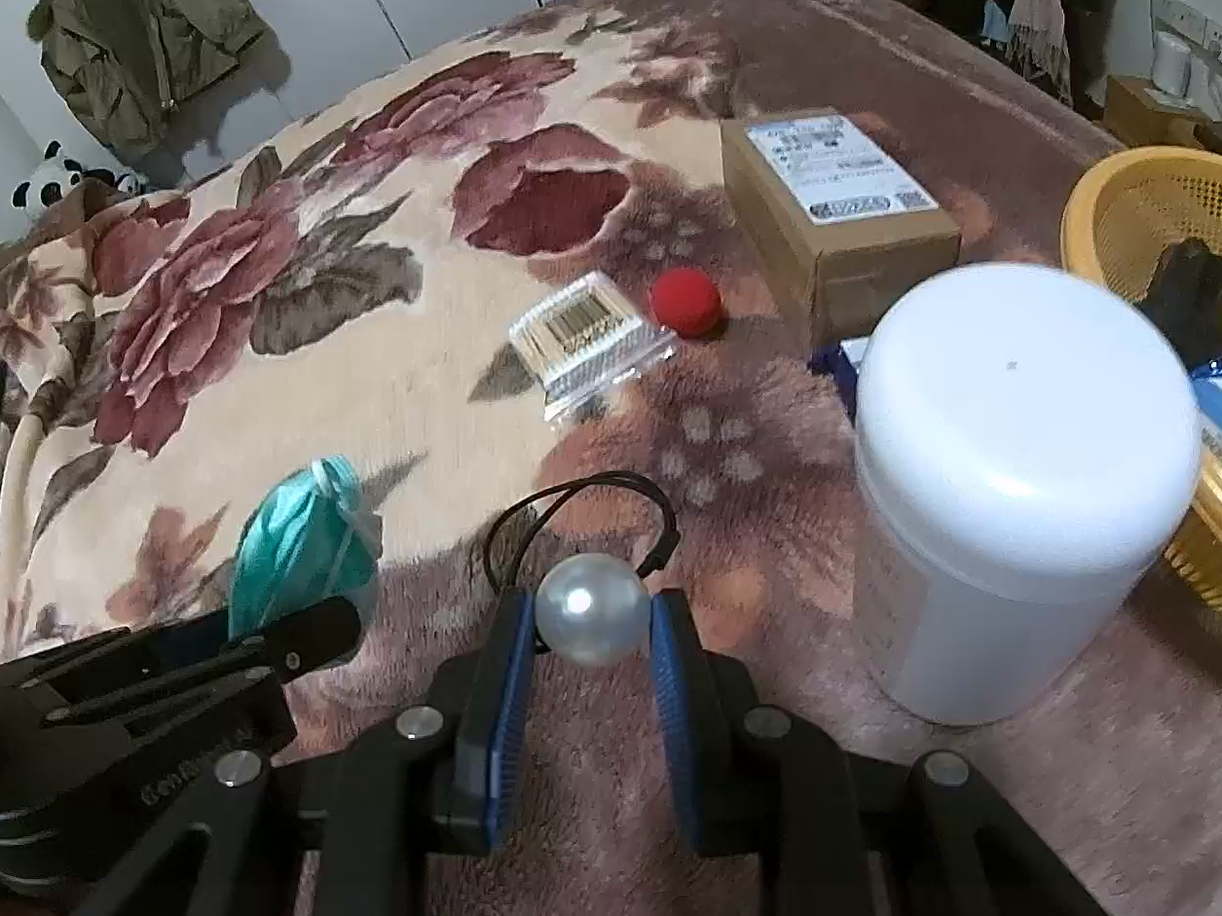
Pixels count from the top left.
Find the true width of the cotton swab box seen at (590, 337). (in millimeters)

Approximately 70 mm

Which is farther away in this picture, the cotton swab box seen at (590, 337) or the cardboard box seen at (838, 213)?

The cotton swab box

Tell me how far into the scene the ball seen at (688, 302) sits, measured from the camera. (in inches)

Approximately 12.5 in

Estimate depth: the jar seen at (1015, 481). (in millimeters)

Approximately 102 mm

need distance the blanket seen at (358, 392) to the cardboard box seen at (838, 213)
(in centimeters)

Approximately 33.8 cm

